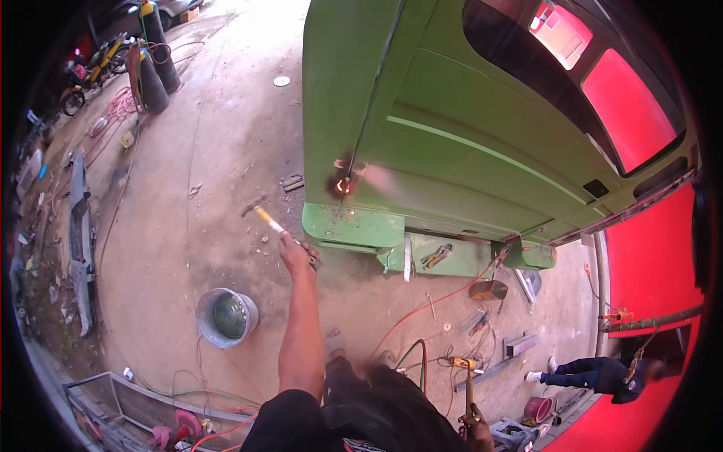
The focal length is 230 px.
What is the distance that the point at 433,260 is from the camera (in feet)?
3.770

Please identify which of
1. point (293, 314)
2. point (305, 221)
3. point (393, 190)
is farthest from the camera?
point (305, 221)

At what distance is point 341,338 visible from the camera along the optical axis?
4.309ft

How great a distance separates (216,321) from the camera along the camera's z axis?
1.090 m

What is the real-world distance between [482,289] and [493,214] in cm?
85.7

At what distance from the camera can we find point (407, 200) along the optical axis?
0.762 meters

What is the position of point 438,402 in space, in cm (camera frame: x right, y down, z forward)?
(58.1, 121.4, 127.3)

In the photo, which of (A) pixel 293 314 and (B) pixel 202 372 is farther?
(B) pixel 202 372

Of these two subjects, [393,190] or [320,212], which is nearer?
[393,190]

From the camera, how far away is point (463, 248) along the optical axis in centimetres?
118.6

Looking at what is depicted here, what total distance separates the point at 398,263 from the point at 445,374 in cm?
98.5

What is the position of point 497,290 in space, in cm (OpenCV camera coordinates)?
(94.6, 37.7, 133.3)

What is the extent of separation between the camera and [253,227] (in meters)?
1.397

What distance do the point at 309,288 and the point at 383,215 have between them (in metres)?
0.484

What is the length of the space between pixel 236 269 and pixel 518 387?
8.150 feet

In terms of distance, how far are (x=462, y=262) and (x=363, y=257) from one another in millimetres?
612

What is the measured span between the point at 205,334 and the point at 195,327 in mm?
357

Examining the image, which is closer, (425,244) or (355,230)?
(355,230)

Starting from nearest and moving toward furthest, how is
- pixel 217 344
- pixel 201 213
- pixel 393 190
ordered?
pixel 393 190
pixel 217 344
pixel 201 213

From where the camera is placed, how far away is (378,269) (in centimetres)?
150.2

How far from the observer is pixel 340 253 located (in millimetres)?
1458

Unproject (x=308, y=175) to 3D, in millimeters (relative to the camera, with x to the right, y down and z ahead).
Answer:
(-148, -178, 653)

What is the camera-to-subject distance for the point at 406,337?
137.3 centimetres
